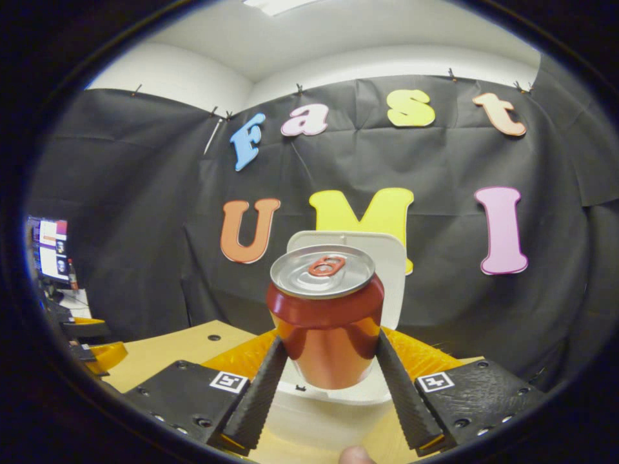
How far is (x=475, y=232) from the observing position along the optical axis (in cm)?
44.3

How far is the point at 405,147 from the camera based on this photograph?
595mm

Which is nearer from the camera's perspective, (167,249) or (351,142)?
(351,142)

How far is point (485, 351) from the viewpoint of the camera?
1.190 ft

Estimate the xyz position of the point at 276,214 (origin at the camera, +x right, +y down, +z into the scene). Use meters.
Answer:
(-0.126, -0.074, 0.781)

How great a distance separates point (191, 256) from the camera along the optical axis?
3.093 feet

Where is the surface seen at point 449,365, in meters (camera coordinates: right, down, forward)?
(0.068, 0.077, 0.064)

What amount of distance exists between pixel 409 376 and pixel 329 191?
665mm

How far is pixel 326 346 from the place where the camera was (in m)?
0.090

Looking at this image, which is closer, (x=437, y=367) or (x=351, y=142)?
(x=437, y=367)

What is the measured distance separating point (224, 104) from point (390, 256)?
5.116 ft

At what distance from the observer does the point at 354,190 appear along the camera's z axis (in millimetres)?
644

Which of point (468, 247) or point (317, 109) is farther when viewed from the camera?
point (317, 109)

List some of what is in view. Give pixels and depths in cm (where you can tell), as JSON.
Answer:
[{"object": "pop can", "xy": [325, 316], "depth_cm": 8.5}, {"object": "bin", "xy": [325, 406]}, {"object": "lid", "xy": [393, 270], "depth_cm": 26.8}, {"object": "desktop", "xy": [170, 351]}]

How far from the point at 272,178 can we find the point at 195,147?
2.004ft

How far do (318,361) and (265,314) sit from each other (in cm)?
72.8

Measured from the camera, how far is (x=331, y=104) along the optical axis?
2.541ft

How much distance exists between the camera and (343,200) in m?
0.657
